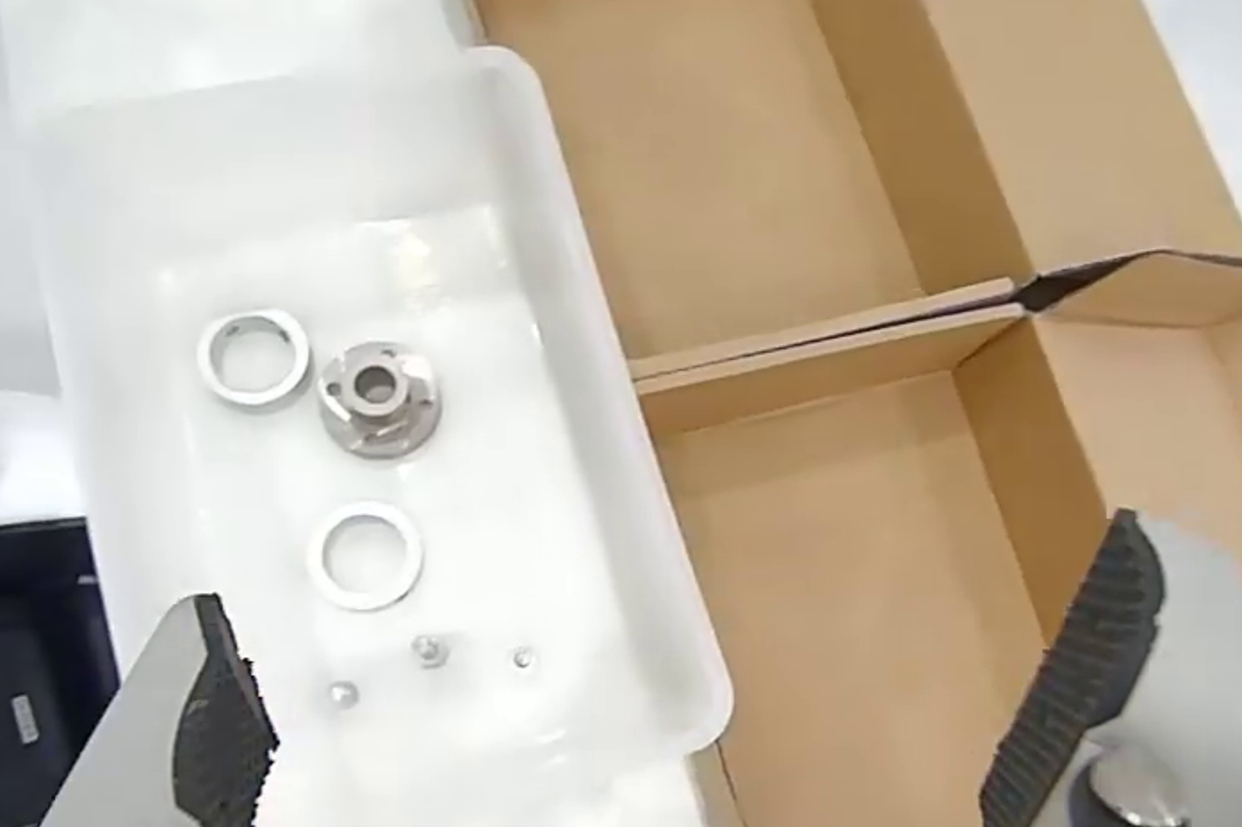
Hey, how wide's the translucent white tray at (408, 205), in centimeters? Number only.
19.6
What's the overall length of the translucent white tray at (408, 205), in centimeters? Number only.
31.8
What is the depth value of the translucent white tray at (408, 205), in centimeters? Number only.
43.3
